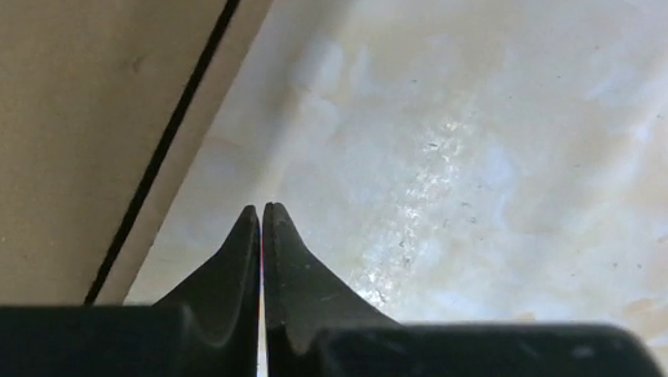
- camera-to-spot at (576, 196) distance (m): 0.186
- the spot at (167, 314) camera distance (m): 0.037
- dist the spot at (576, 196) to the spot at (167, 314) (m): 0.172
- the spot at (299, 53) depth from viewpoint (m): 0.157
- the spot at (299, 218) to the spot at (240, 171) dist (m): 0.024
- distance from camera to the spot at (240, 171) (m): 0.167
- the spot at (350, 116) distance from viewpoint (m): 0.166
